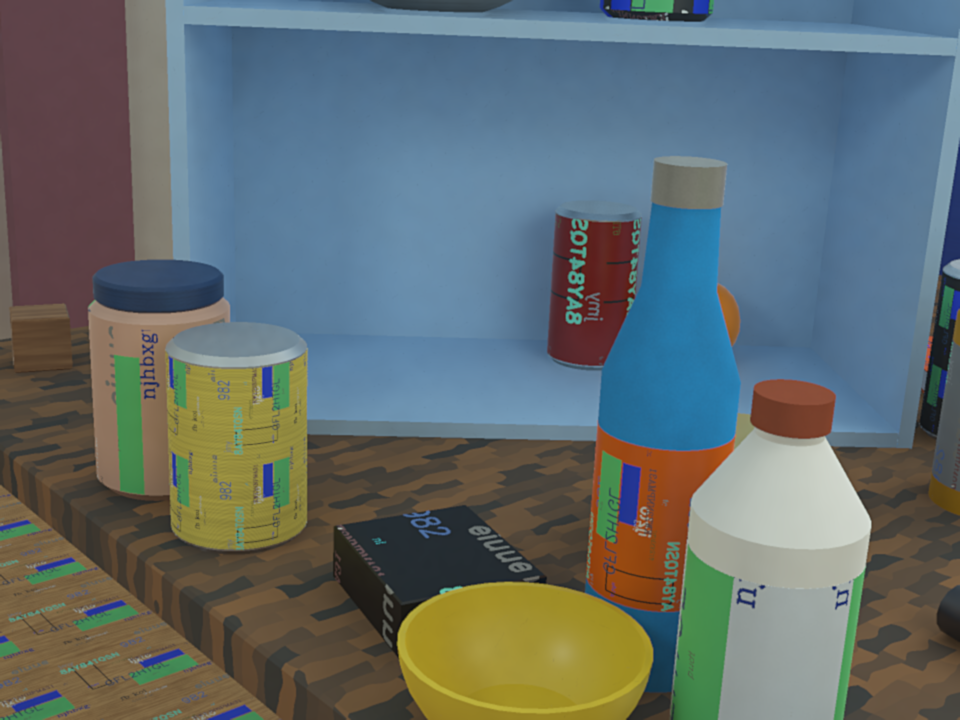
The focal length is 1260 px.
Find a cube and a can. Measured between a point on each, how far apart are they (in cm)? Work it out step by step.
Cube: at (40, 338), depth ≈ 94.2 cm
Can: at (591, 280), depth ≈ 95.0 cm
Gap in the image plane ≈ 41.4 cm
Depth gap = 95.0 - 94.2 = 0.8 cm
Distance = √(gap in the image plane² + depth gap²) = √(41.4² + 0.8²) = 41.4 cm
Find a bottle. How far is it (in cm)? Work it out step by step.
Location: (772, 571)
Opposite edges: (687, 545), (865, 563)
Span in pixels = √((865 - 687)² + (563 - 545)²) = 179 px
True span ≈ 6.5 cm
Depth = focal length × true span / span in pixels = 1260 × 6.5 / 179 = 45.8 cm
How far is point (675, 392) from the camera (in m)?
0.520
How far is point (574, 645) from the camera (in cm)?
55.7
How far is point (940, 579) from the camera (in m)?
0.680
